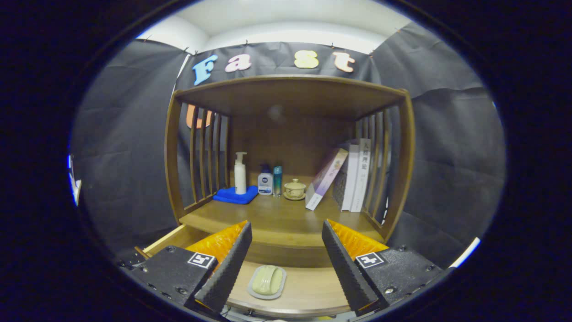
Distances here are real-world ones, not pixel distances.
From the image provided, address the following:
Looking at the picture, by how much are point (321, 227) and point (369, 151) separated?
0.29 meters

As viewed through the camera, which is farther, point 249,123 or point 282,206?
point 249,123

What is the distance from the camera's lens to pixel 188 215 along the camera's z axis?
33.3 cm

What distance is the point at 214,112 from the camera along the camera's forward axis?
1.577ft

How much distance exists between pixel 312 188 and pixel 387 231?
12.15 inches

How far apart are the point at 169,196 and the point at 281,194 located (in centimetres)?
42.7

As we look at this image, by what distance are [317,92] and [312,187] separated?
0.36 meters

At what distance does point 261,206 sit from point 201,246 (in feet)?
1.34

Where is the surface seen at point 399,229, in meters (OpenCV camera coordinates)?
(0.737, 0.509, 0.628)

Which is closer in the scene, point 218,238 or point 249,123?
point 218,238

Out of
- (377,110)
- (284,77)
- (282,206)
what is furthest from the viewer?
(282,206)

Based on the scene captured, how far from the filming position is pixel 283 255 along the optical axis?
28.9cm

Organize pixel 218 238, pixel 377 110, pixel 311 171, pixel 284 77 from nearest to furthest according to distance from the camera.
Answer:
pixel 218 238, pixel 284 77, pixel 377 110, pixel 311 171

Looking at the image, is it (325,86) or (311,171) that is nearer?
(325,86)

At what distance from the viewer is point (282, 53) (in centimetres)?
88.4

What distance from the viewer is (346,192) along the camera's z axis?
41.4 cm

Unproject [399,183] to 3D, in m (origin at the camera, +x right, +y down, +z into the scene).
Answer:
(0.240, 0.055, 0.241)

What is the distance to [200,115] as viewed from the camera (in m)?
0.89

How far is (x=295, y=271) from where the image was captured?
0.839ft

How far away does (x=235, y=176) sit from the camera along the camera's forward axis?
1.822ft

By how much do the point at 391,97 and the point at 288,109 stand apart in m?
0.34

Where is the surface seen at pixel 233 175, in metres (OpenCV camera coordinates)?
(-0.240, 0.075, 0.638)

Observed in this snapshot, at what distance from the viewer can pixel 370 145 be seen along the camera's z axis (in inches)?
15.43
